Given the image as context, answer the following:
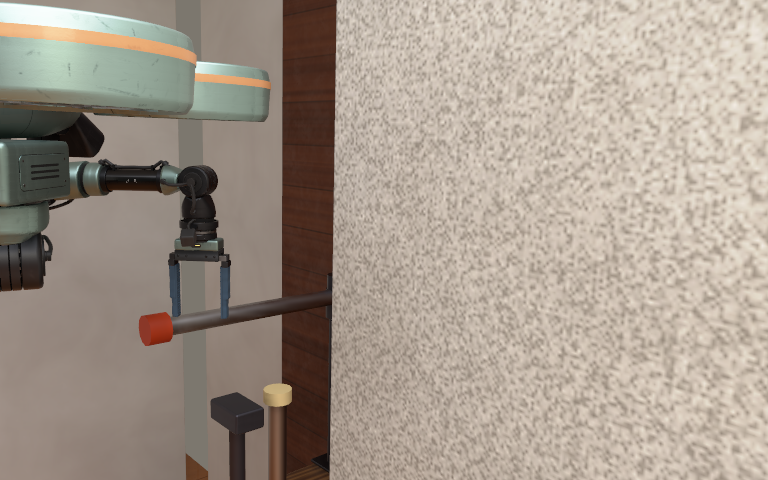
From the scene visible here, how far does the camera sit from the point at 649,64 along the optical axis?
646mm

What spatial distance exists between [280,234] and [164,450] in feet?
4.70

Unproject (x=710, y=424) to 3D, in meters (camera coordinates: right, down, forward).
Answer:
(0.319, 0.180, 0.632)

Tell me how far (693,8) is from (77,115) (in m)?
0.86

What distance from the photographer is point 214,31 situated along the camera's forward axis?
2.50 m

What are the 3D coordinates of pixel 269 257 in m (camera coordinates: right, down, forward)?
(-0.414, 0.063, 2.340)

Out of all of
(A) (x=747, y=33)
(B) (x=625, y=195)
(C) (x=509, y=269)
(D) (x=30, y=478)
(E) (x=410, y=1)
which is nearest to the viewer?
(A) (x=747, y=33)

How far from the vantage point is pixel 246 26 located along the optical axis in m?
2.32

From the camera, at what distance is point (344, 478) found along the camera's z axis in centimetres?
108.7

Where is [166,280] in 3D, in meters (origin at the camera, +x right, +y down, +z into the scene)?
(-0.986, 0.184, 2.938)

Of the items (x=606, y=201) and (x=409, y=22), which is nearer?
(x=606, y=201)

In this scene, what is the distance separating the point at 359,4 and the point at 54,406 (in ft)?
7.91

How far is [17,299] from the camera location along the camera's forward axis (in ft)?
8.32

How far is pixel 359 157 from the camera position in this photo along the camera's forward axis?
3.241 ft

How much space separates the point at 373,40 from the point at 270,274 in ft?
4.97

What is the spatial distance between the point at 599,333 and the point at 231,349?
6.917ft

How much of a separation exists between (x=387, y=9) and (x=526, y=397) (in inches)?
22.01

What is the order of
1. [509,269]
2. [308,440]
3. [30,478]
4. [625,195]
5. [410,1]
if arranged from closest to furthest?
[625,195] → [509,269] → [410,1] → [308,440] → [30,478]

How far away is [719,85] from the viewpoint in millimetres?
600

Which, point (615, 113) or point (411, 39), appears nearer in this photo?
point (615, 113)

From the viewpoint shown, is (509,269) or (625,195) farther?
(509,269)

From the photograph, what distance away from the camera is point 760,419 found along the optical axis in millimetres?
598

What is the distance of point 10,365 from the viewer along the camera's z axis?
2549 mm
